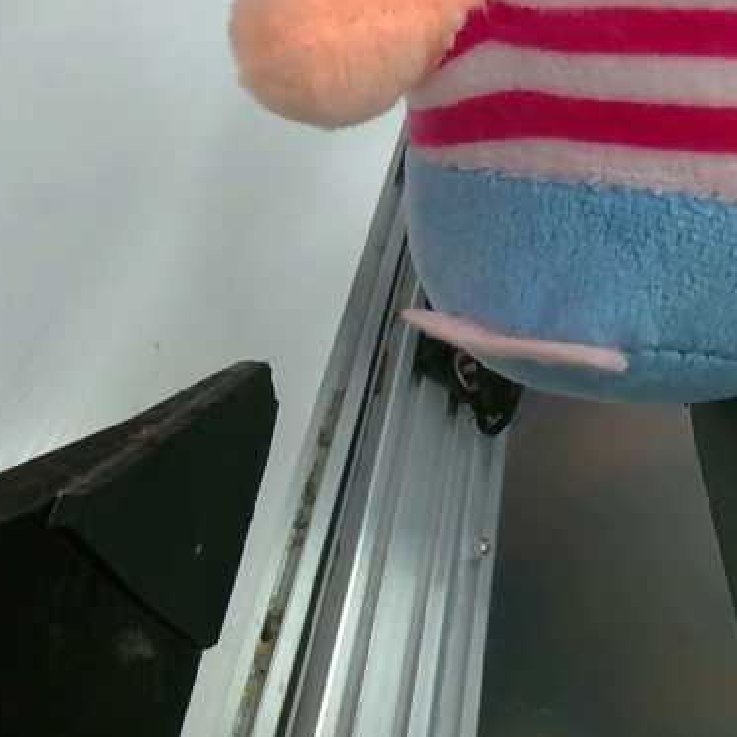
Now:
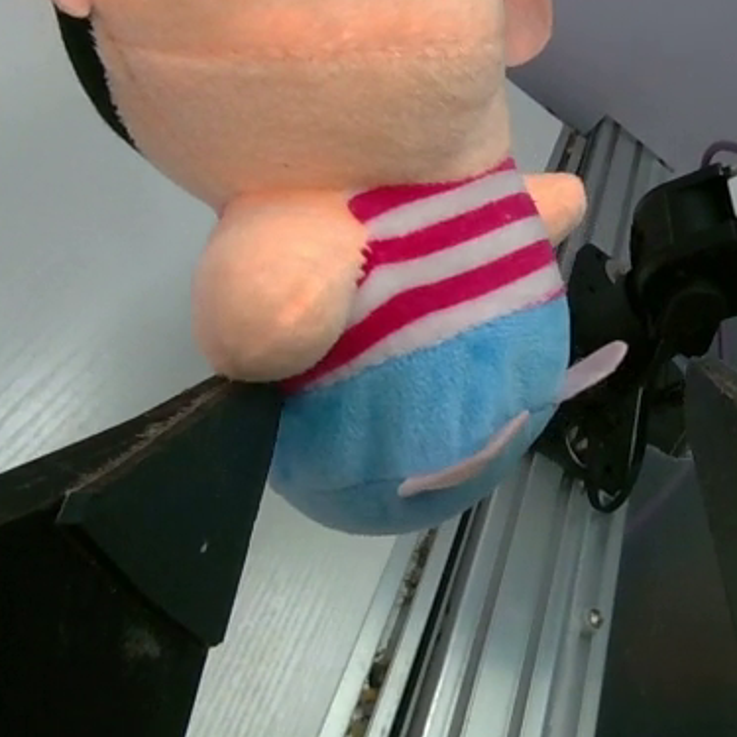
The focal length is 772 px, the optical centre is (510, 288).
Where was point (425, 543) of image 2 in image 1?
[319, 482]
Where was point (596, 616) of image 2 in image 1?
[484, 544]
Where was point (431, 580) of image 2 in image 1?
[328, 523]
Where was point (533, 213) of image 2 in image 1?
moved
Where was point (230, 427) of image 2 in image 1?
on the gripper
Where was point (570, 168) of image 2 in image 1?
hidden
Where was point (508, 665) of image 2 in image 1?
[404, 602]
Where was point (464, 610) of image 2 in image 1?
[363, 551]
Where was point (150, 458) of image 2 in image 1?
on the gripper
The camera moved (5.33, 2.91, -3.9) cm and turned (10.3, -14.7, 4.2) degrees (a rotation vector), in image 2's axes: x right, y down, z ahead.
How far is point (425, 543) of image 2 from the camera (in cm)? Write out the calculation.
Same point in image 1: (319, 482)
Lens distortion: small
Corrected for the turn = (319, 482) rotated by (-10.3, 14.7, -4.2) degrees = (536, 638)
Shift in x = 536 − 425 = 111 px
Pixels from centre = 536 − 510 = 26 px
Depth = (focal length × move right − pixels from centre × move ahead) ÷ shift = (772 × 5.33 − 26 × (-3.9)) ÷ 111 = (4114.76 − (-101.4)) ÷ 111 = 4216.16 ÷ 111 = 38.0 cm
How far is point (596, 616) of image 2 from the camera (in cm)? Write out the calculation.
Same point in image 1: (484, 544)
Lens distortion: small
Corrected for the turn = (484, 544) rotated by (-10.3, 14.7, -4.2) degrees = (718, 714)
Shift in x = 718 − 596 = 122 px
Pixels from centre = 718 − 510 = 208 px
Depth = (focal length × move right − pixels from centre × move ahead) ÷ shift = (772 × 5.33 − 208 × (-3.9)) ÷ 122 = (4114.76 − (-811.2)) ÷ 122 = 4925.96 ÷ 122 = 40.4 cm
